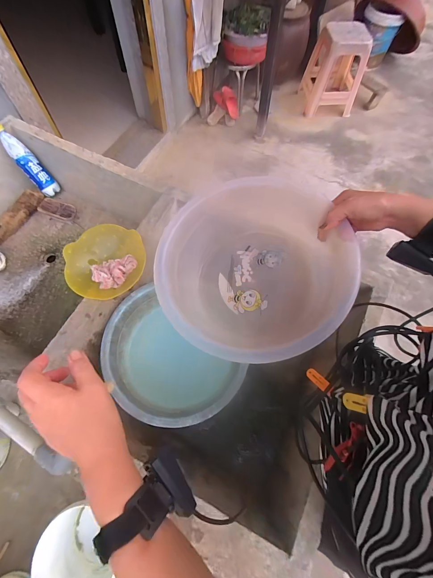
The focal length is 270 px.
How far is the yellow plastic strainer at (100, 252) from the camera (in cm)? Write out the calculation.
Endpoints: (62, 257), (146, 257)
Actual size ≈ 19.7 cm
Size in the image = 146 - 62 = 84 px
Depth = focal length · actual size / size in the image = 270 · 19.7 / 84 = 63.3 cm
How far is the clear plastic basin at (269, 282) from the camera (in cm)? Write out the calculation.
Endpoints: (153, 270), (361, 270)
Actual size ≈ 40.1 cm
Size in the image = 361 - 153 = 208 px
Depth = focal length · actual size / size in the image = 270 · 40.1 / 208 = 52.1 cm
